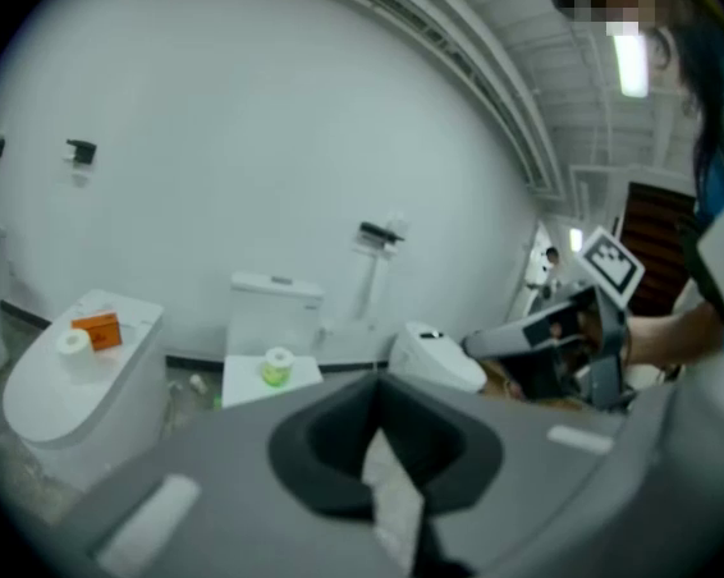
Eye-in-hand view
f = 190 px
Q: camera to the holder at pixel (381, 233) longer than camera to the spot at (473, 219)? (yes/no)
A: No.
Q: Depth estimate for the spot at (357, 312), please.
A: 133.3 centimetres.
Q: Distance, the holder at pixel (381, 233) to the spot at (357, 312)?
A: 56.2 centimetres.
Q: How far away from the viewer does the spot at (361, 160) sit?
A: 99.5 centimetres.
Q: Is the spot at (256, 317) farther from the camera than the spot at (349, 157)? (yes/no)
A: No.
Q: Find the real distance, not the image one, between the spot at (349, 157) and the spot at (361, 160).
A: 7.3 centimetres.
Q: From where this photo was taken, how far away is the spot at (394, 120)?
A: 97.7 centimetres.
